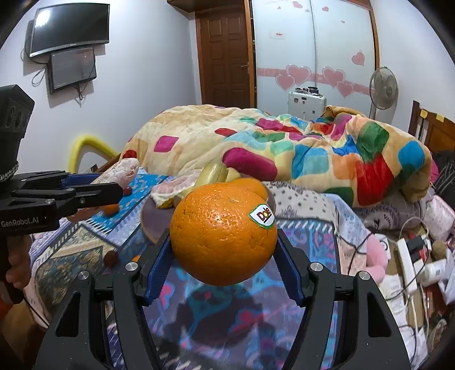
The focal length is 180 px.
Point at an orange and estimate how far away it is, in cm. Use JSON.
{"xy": [218, 243], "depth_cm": 8.3}
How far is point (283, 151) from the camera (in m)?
0.504
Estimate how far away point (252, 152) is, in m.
0.479
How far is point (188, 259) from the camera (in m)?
0.087
